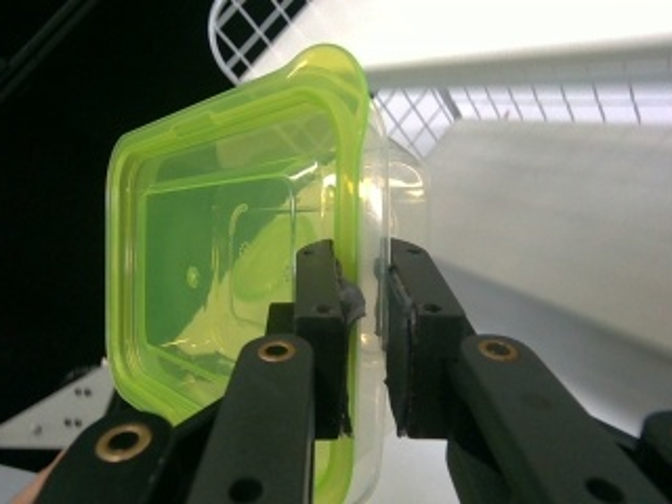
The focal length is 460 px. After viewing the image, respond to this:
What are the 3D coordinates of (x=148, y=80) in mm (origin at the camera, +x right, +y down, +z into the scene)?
(-459, -418, 1093)

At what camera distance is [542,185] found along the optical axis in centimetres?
35.6

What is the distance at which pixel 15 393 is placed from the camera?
3.698ft

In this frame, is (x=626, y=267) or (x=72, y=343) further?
(x=72, y=343)

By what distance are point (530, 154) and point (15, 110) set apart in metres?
1.056

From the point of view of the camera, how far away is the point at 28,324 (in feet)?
3.619

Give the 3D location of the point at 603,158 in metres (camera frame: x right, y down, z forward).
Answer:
(0.193, -0.068, 0.336)

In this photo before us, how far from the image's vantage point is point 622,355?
10.54 inches

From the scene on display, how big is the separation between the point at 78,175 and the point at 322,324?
1189 millimetres

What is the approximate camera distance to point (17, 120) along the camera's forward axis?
966 millimetres

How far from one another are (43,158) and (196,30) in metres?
0.477

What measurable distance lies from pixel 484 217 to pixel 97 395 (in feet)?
1.092

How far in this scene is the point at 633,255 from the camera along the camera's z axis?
0.282 m

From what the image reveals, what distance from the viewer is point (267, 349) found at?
0.075 metres

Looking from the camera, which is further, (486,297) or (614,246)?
(486,297)

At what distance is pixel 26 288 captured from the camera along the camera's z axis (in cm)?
108.0

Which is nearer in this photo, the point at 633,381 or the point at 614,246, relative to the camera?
the point at 633,381
